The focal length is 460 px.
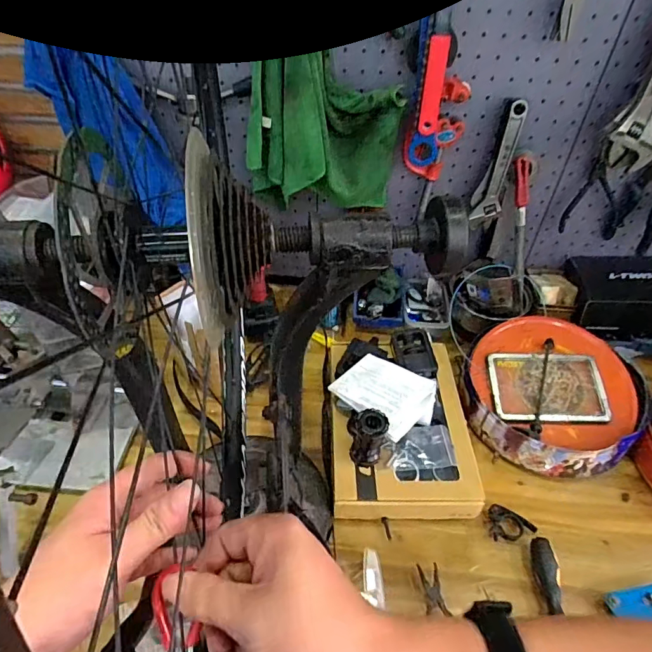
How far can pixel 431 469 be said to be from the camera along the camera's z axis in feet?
2.308

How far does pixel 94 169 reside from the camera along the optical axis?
0.850 m

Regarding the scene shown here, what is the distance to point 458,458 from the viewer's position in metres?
0.716

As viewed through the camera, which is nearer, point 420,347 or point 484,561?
point 484,561

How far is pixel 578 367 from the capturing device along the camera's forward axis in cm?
80.2

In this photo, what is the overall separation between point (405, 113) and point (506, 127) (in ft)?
0.543

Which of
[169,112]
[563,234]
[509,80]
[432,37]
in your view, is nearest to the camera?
[432,37]

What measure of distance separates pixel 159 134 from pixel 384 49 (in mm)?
419

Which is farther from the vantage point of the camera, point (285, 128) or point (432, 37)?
point (285, 128)

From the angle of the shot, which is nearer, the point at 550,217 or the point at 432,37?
the point at 432,37

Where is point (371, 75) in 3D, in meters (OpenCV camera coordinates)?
(0.076, -0.413, 0.754)

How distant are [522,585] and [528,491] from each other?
0.148m

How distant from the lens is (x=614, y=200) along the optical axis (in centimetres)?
84.0

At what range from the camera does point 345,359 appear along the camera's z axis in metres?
0.832

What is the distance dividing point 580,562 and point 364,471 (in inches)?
13.36

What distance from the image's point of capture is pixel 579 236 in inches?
35.72

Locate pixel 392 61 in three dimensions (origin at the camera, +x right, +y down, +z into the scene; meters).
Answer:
(0.107, -0.424, 0.732)

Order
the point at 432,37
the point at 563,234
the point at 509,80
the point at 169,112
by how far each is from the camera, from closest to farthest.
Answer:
the point at 432,37, the point at 509,80, the point at 169,112, the point at 563,234

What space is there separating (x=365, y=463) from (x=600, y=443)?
0.395 m

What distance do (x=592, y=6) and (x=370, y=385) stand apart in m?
0.636

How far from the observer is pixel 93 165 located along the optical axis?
84.8cm

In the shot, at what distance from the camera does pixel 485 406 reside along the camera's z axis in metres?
0.765

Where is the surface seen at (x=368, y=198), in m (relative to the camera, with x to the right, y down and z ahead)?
(0.079, -0.238, 0.852)
